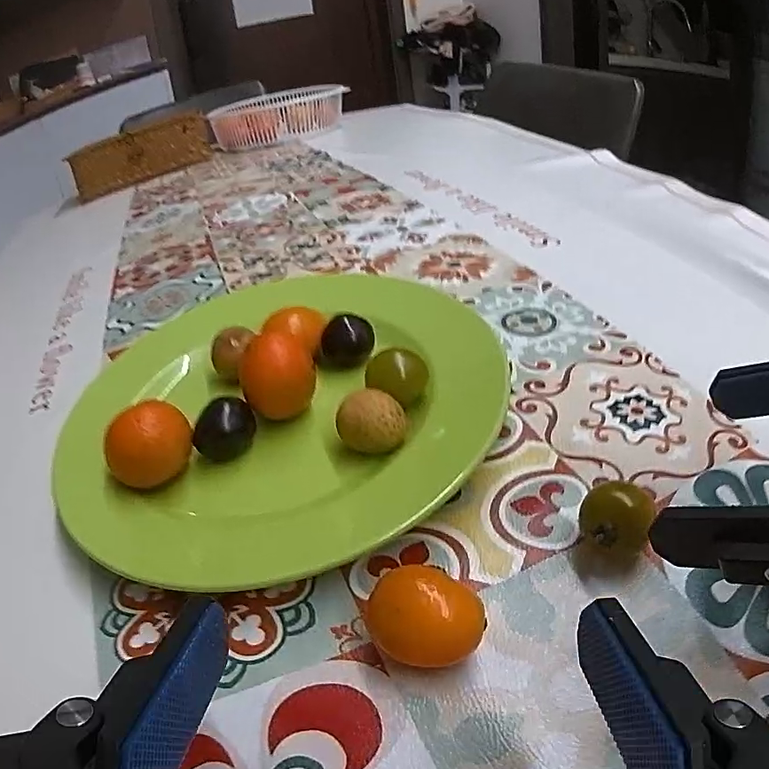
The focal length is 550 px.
If a person carried the white basket at (254,123) to the green plate at (302,503), would they be moving it farther from the camera or closer to the camera? Answer: Closer
To reach the green plate at (302,503), does the wicker box at (175,143) need to go left or right, judging by the image? Answer: Right
Which way along the image's horizontal axis does the orange at (426,619) need to go to meet the green plate at (302,503)? Reply with left or right. Answer: Left
On screen, relative to the orange at (426,619), is the white basket at (254,123) up or down? Answer: Up
The wicker box at (175,143) stays put; to reach it, must the orange at (426,619) move farther from the camera or closer to it? Answer: Farther
Compared to the orange at (426,619), which way vertically is the green plate at (302,503) in the image, down or up? Answer: Up
Would a finger opening of 2 cm be too small for the orange at (426,619)? Return a boolean. Answer: True
When the green plate at (302,503) is moved to the wicker box at (175,143), is the motion up or down in the image? Answer: Up
